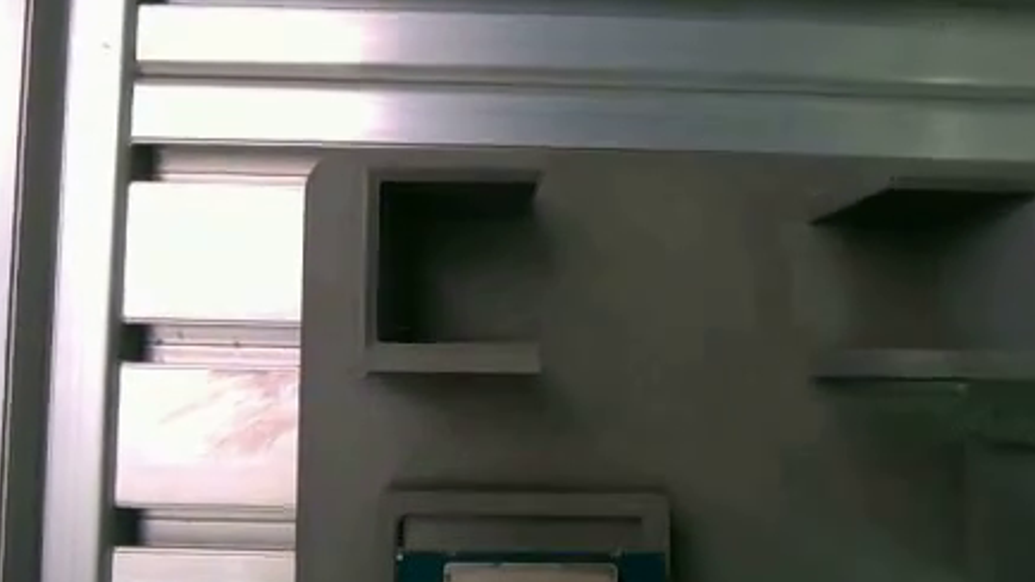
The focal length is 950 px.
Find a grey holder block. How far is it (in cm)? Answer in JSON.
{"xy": [938, 277], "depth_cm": 20.0}
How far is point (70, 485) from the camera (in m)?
0.20
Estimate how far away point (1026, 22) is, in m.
0.21
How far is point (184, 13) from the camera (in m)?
0.21
